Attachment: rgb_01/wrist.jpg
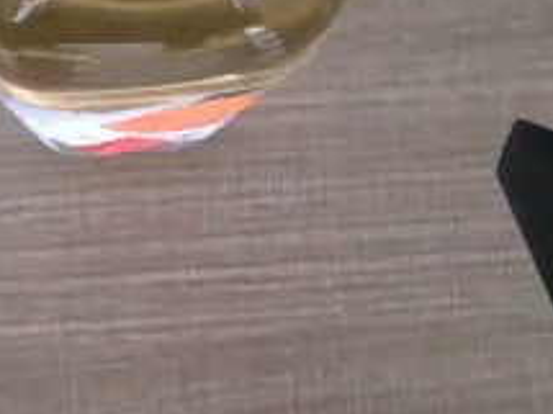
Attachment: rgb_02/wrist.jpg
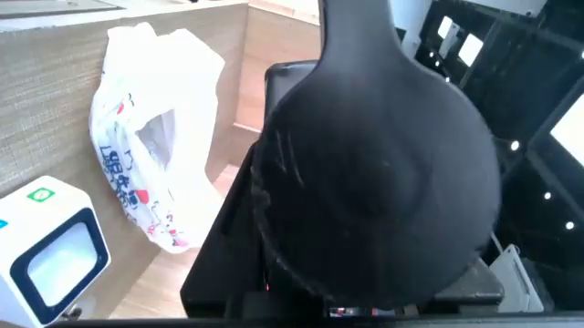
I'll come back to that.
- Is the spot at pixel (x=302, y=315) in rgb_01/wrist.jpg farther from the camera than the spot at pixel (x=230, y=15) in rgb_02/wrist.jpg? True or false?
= False
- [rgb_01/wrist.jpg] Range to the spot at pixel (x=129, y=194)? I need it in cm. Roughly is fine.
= 25
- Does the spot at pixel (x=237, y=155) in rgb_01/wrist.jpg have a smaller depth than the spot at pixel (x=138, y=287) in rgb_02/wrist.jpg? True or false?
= True
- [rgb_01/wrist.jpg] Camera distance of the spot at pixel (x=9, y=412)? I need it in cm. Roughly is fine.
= 24
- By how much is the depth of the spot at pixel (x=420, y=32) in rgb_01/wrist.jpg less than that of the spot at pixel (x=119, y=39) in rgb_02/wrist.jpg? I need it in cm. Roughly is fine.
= 6
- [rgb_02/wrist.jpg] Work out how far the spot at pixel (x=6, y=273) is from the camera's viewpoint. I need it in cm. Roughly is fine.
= 24
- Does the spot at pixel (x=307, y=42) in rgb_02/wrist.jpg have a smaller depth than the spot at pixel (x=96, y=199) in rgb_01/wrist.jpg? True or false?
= False
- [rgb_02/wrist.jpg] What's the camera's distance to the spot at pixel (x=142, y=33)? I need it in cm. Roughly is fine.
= 33
